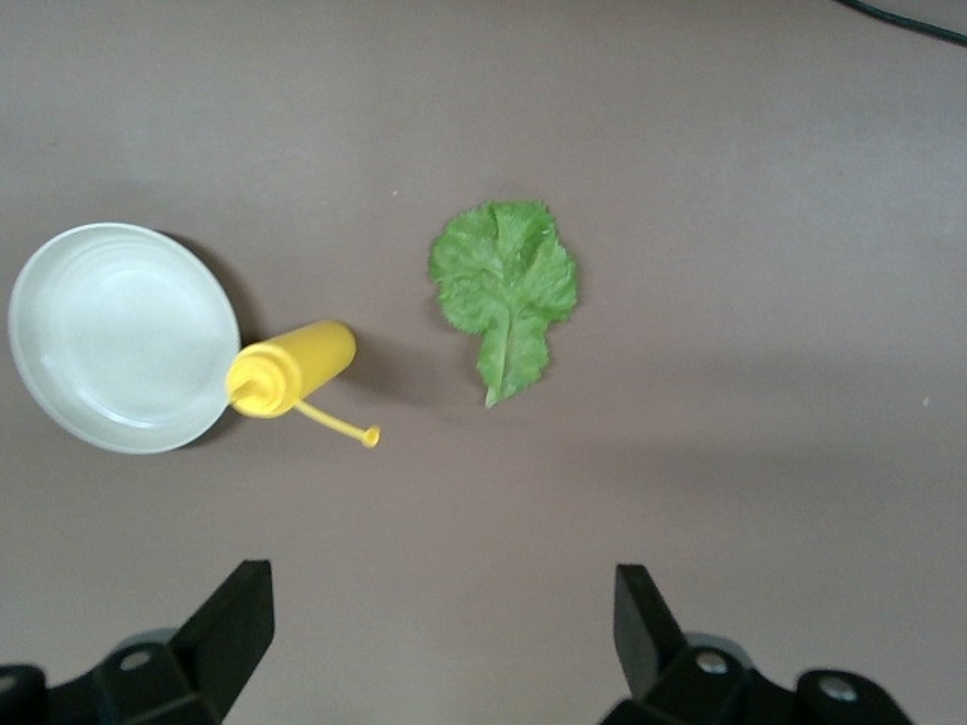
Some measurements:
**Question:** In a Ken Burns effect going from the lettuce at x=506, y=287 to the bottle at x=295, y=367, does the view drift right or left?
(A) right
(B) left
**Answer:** (B)

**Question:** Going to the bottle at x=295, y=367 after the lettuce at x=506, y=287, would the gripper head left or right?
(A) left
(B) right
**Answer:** (A)

